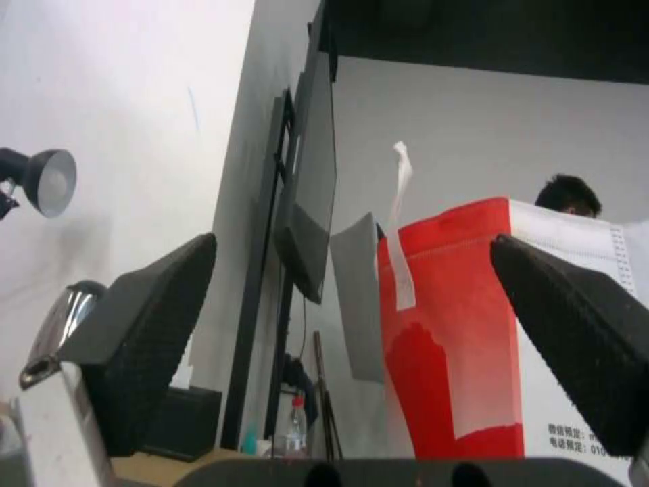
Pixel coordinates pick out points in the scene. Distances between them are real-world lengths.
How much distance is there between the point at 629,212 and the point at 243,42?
304.5 cm

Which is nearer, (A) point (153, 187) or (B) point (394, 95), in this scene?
(A) point (153, 187)

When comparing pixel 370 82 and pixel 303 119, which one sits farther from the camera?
pixel 370 82

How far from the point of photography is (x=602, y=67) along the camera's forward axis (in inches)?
106.69

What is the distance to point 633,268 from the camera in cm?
24.3

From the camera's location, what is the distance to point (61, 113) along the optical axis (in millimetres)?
957

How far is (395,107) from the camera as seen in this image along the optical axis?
9.370ft

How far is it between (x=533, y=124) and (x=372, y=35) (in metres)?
1.451

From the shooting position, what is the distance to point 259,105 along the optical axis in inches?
43.30

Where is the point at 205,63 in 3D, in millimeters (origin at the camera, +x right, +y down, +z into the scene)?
(-342, -390, 943)

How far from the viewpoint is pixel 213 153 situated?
0.900 m

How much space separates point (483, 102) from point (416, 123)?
1.926 feet

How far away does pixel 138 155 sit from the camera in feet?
3.016

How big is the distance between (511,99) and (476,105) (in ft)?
0.959

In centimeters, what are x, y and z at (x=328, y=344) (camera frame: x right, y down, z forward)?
(3.1, 60.6, 267.3)

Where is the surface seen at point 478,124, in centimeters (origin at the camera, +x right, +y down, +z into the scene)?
(129.9, -76.5, 276.4)

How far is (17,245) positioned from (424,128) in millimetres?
2649

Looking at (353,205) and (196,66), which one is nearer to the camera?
(196,66)

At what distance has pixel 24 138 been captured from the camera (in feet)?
3.137

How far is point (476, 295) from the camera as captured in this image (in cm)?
25.7

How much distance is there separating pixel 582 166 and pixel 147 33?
10.103 feet
